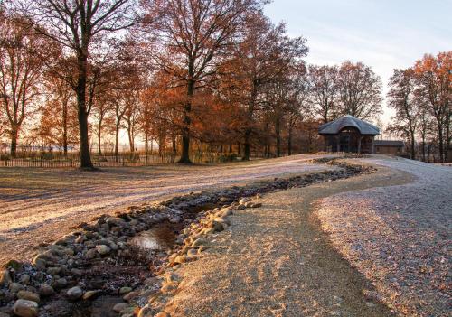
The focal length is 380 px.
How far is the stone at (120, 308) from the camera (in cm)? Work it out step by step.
Edge pixels: (112, 308), (128, 306)
Real span ~ 19.5 cm
Span in the image = sqrt((128 - 112)**2 + (308 - 306)**2) = 16 px
Depth = focal length * real span / span in the image = 380 * 19.5 / 16 = 463.1 cm
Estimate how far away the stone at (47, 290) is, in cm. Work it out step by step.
Edge pixels: (37, 290), (54, 290)
Real span ~ 21.8 cm
Span in the image = 54 - 37 = 17 px
Depth = focal length * real span / span in the image = 380 * 21.8 / 17 = 487.3 cm
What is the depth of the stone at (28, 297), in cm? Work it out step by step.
Edge pixels: (17, 293), (39, 298)
Real span ~ 29.1 cm
Span in the image = sqrt((39 - 17)**2 + (298 - 293)**2) = 23 px
Depth = focal length * real span / span in the image = 380 * 29.1 / 23 = 480.8 cm
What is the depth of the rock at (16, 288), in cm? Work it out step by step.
Edge pixels: (9, 287), (23, 287)
Real span ~ 19.3 cm
Span in the image = 23 - 9 = 14 px
Depth = focal length * real span / span in the image = 380 * 19.3 / 14 = 523.9 cm
